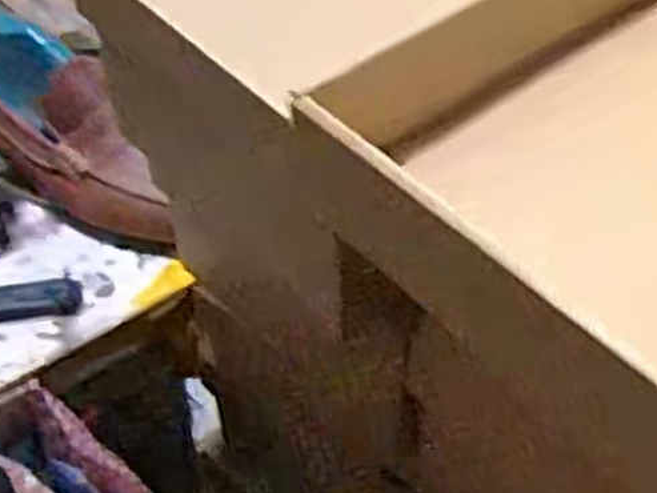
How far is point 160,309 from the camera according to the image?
63.3 cm

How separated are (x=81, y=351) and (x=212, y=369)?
0.112 meters

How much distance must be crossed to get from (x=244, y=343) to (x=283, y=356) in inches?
1.12

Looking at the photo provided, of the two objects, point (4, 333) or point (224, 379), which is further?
point (224, 379)

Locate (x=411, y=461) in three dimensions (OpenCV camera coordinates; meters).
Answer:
(0.060, 0.156, 0.710)

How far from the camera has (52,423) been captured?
2.004 feet

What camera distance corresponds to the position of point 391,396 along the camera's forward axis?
690mm

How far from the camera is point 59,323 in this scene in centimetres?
61.8

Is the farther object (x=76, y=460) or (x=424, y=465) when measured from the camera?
(x=424, y=465)

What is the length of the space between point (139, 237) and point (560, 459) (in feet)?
1.082

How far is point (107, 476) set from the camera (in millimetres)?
642

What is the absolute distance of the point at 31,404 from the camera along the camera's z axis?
59.9 cm

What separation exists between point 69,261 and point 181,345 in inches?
3.66

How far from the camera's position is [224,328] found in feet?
2.199

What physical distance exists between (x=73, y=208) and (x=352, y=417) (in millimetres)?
245

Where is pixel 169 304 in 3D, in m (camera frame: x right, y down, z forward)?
(-0.102, 0.037, 0.633)

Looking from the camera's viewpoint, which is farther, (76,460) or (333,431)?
(333,431)

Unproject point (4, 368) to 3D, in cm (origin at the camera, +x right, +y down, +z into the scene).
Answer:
(-19.4, 7.3, 59.8)

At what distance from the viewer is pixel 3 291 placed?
62.9 cm

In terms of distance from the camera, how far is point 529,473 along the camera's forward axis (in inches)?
27.21

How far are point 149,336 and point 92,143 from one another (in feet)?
0.439
